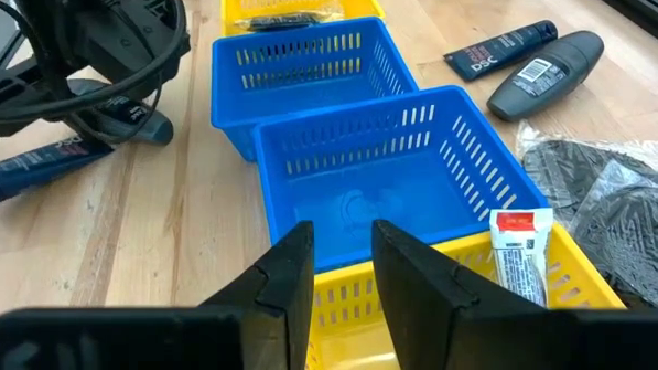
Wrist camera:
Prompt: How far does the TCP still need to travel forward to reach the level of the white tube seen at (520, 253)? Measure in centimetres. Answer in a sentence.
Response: Along where the gripper points, the separation between its tips and the white tube seen at (520, 253) is 5.3 centimetres.

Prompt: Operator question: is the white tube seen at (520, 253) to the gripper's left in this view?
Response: No

